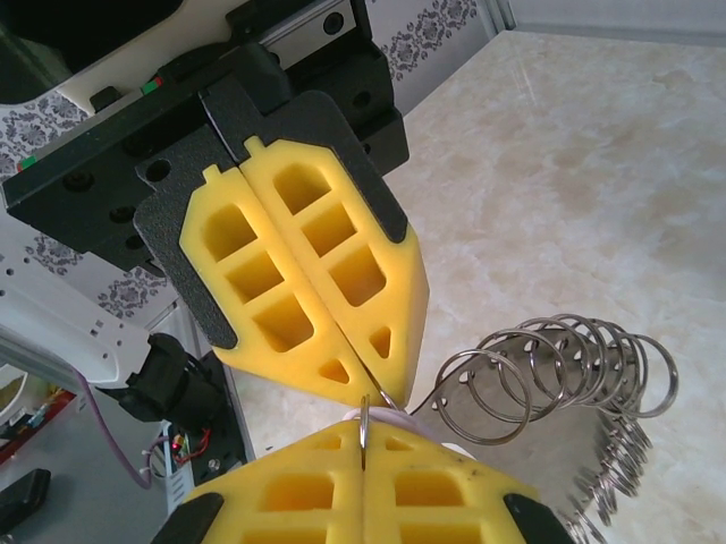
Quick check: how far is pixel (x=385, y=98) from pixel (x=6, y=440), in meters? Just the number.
0.980
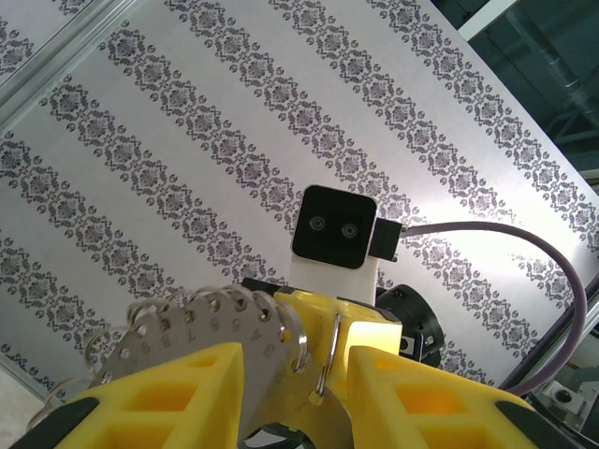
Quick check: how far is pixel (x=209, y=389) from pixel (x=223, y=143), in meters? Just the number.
0.618
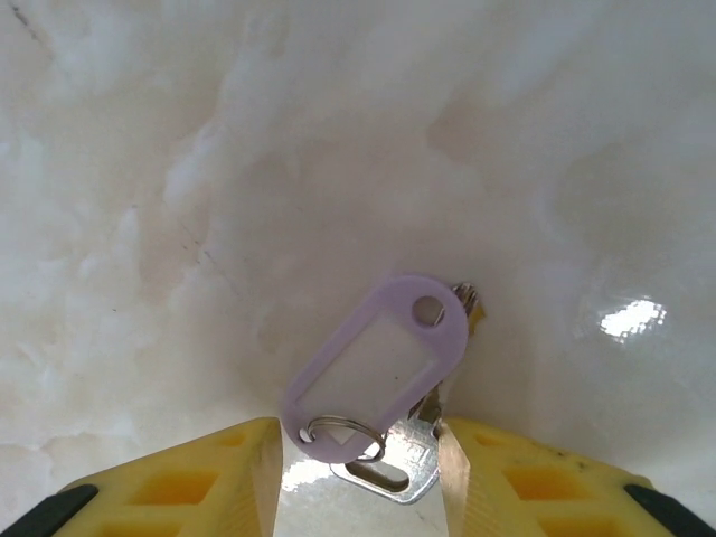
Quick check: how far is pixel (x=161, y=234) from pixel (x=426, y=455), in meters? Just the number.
0.075
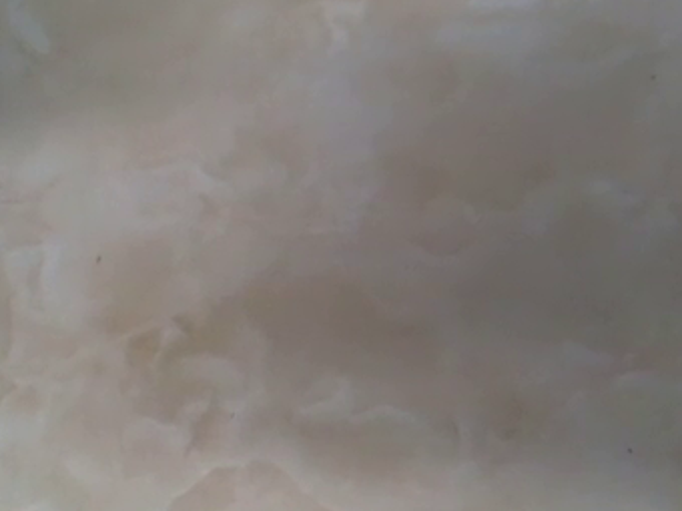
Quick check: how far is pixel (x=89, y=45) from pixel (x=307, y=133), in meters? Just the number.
0.064
